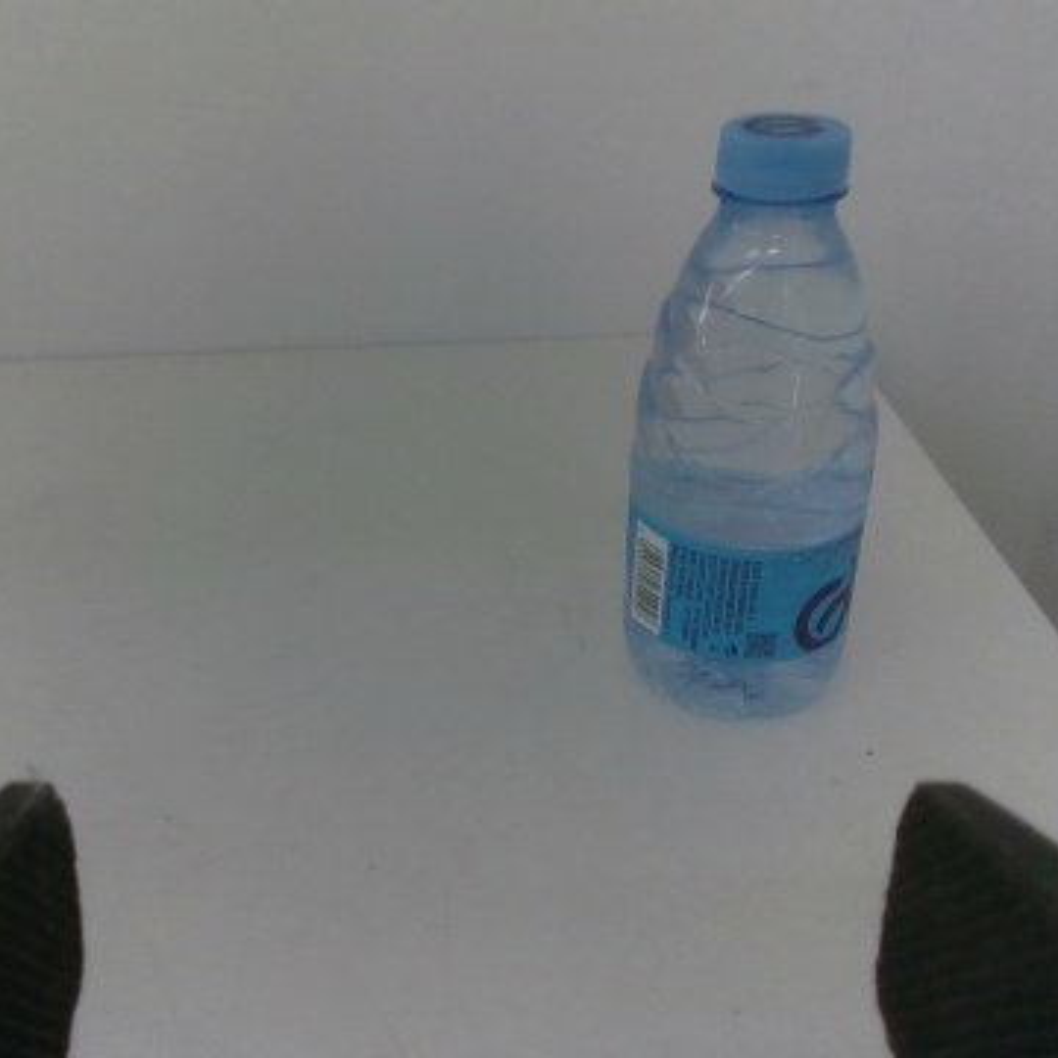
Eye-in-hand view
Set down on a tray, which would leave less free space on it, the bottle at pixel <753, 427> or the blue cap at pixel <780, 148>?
The bottle.
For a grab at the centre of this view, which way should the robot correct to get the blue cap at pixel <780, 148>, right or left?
Right.
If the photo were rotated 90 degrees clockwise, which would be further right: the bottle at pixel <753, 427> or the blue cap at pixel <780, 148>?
The blue cap.
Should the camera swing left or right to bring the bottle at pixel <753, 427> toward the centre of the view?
Right.
